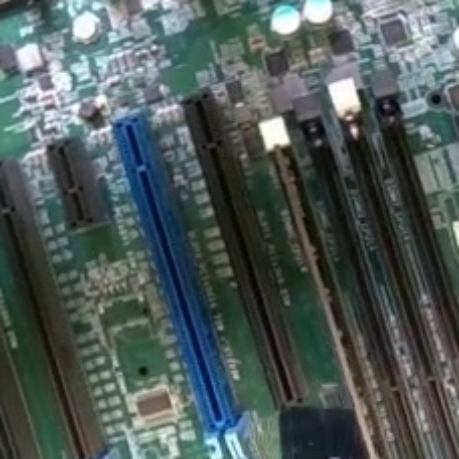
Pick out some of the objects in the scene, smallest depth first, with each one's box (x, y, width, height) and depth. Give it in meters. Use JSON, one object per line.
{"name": "black memory slot", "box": [183, 93, 125, 316], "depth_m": 0.218}
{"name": "blue expansion slot", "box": [113, 113, 127, 322], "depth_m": 0.220}
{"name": "black expansion slot", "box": [46, 139, 63, 91], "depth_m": 0.220}

